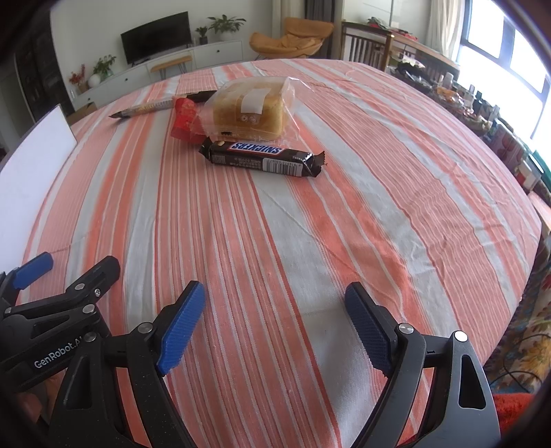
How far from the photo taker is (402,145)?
0.206 m

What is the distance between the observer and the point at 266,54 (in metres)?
1.412

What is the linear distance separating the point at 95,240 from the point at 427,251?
0.272m

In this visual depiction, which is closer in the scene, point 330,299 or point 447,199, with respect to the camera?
point 330,299

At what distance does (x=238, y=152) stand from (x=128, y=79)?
282.4cm

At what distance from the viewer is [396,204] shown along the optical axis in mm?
154

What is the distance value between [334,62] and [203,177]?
1.914ft

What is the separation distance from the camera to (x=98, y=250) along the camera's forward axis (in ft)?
0.437

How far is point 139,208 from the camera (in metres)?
0.157

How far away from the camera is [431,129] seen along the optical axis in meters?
0.246

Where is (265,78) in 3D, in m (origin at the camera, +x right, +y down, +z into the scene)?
(-0.008, -0.168, 0.195)

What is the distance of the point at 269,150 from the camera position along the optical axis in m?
0.164

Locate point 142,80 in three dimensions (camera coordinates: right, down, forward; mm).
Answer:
(-1566, -1765, 1729)

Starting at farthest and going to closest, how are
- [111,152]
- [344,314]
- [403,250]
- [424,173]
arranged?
1. [111,152]
2. [424,173]
3. [403,250]
4. [344,314]

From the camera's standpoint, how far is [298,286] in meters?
0.120

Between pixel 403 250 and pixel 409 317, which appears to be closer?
pixel 409 317

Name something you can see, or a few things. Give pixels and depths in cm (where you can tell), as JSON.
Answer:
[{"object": "white board", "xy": [33, 162]}, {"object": "long thin stick pack", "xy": [148, 109], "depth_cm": 26.9}, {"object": "red packet", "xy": [184, 117], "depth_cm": 19.6}, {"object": "clear bag", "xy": [251, 110]}]

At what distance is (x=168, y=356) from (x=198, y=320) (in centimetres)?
4.8
